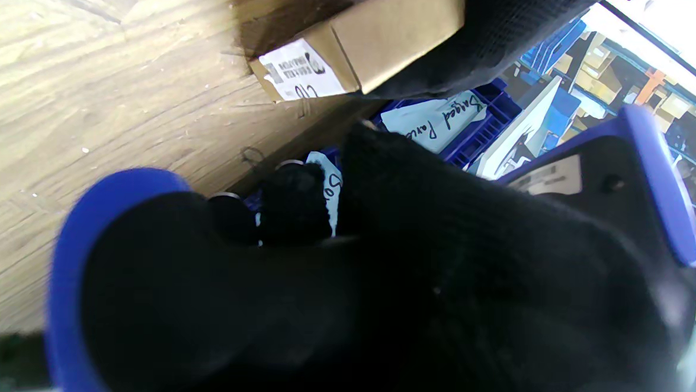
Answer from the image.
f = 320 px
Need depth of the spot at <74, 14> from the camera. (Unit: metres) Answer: 0.128 m
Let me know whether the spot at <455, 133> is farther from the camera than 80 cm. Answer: No
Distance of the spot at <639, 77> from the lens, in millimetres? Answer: 1018 mm
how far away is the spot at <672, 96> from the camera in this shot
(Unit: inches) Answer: 38.9 in
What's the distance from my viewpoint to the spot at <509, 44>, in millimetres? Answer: 167 mm
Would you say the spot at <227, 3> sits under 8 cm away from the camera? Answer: No
